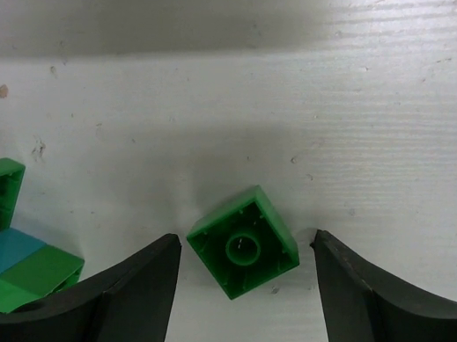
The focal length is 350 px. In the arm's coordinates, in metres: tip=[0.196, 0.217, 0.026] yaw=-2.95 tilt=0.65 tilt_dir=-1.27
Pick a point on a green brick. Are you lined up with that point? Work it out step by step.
Green brick: at (244, 243)
Going straight down, the gripper lands at: (246, 239)
Offset right in the image: about -0.001 m
Offset up in the image: about -0.001 m
Image right, in the arm's axes = (cos(yaw), sin(yaw)) = (cos(-2.95), sin(-2.95)) = (-0.982, -0.190)
Image up, in the arm's axes = (-sin(yaw), cos(yaw)) = (0.190, -0.982)
Move = offset right * image right + offset up * image up = -0.001 * (-0.982, -0.190) + (-0.001) * (0.190, -0.982) = (0.001, 0.001) m
Target = tip + move = (0.196, 0.217) + (0.001, 0.001) = (0.197, 0.218) m
Distance to move = sqrt(0.001^2 + 0.001^2) = 0.001 m
Lined up (within 0.02 m)? 0.001 < 0.02, so yes
